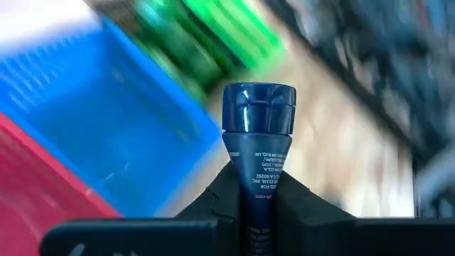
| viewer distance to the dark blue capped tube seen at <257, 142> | 7.6 centimeters |
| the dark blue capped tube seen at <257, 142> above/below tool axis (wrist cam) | Up by 2.5 centimeters |
